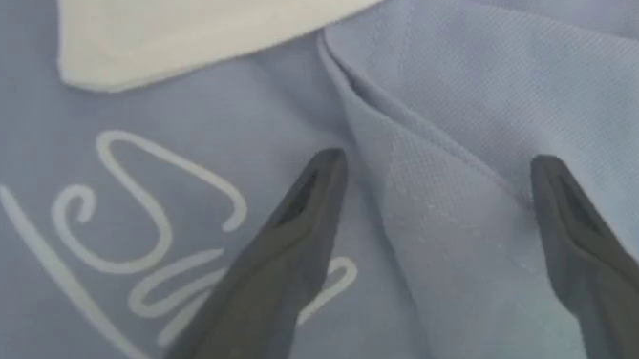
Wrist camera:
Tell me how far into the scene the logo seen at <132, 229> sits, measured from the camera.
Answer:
10.8 centimeters
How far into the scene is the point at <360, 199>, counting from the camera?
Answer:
10.8 centimeters
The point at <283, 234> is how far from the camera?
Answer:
8.3 centimeters
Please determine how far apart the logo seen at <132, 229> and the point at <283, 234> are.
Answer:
4.0 centimeters
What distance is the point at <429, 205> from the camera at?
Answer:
10.1 centimeters
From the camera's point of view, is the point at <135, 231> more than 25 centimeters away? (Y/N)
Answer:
N
